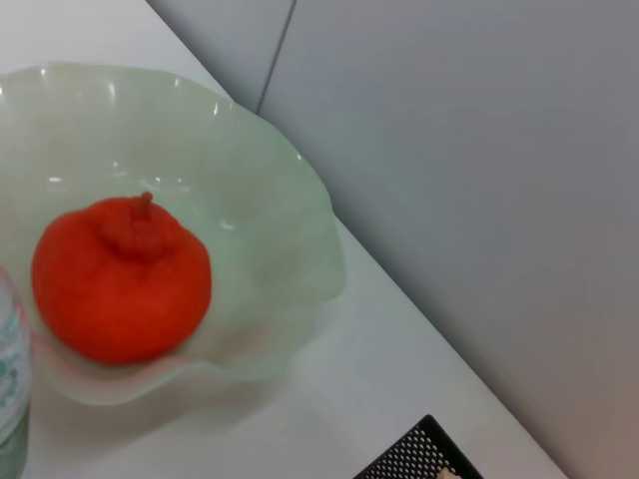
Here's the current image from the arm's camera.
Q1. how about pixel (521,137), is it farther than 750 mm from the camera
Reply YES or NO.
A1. NO

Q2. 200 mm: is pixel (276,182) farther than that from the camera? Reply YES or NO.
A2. YES

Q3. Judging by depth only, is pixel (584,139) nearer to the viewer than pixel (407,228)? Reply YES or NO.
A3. YES

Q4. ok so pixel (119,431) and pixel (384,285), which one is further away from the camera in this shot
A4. pixel (384,285)

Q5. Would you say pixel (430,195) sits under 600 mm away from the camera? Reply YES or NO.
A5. YES

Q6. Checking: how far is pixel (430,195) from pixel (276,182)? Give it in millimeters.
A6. 100

